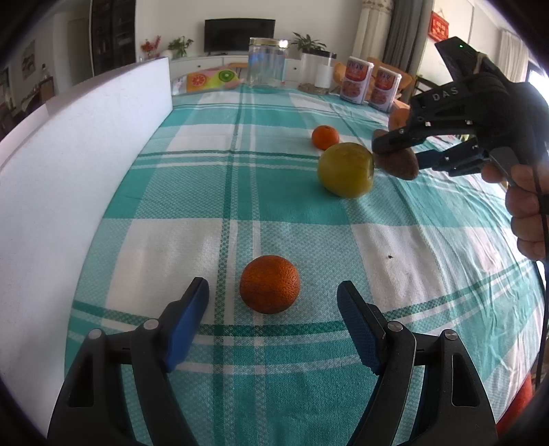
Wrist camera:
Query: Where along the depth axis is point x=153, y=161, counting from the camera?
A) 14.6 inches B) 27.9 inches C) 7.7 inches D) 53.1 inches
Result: C
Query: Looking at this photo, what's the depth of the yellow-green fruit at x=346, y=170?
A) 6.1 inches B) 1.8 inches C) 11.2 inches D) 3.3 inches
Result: A
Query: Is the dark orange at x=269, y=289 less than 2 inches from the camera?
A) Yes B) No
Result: B
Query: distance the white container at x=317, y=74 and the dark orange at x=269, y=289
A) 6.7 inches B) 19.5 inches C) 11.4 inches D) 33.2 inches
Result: B
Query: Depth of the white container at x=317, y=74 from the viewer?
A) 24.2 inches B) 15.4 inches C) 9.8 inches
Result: B
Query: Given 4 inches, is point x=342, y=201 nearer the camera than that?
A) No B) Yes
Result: A
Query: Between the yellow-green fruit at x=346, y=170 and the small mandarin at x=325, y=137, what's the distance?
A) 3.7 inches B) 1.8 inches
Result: A
